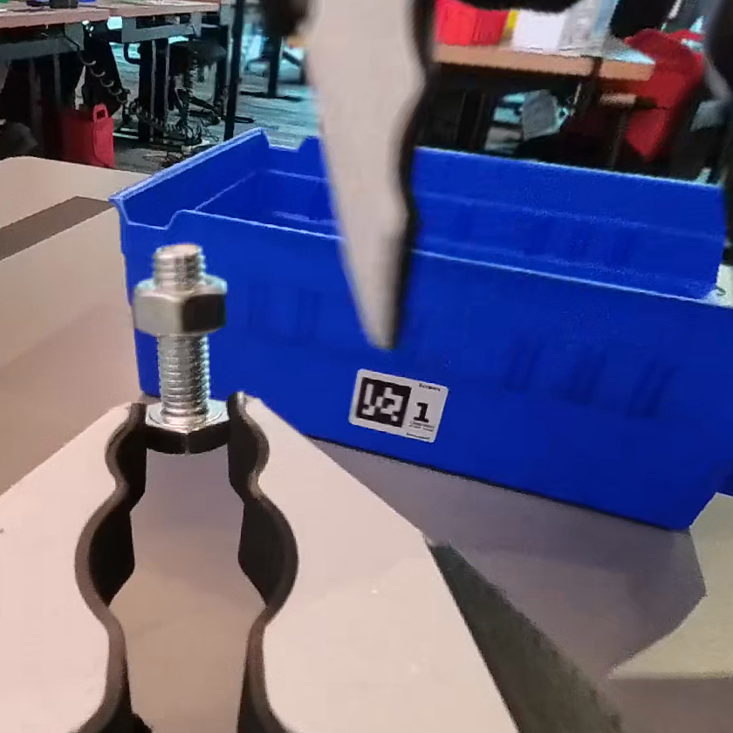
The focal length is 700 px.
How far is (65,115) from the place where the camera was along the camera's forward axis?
328.4cm

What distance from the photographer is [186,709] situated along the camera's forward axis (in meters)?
0.20

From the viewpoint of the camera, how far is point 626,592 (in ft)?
0.98

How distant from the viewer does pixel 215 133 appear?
4.66 meters

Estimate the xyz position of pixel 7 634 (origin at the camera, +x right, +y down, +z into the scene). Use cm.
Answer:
(-4.1, 3.0, 6.9)

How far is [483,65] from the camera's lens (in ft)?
5.59

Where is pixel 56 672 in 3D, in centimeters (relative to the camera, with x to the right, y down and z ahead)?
(-3.3, 3.3, 6.5)

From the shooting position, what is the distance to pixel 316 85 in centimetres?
15.0

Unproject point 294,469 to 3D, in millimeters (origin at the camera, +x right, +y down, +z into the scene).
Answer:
(-12, 17, 109)

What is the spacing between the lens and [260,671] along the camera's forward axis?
71 millimetres

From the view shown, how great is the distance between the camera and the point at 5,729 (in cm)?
5.8

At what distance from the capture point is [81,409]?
0.34 metres
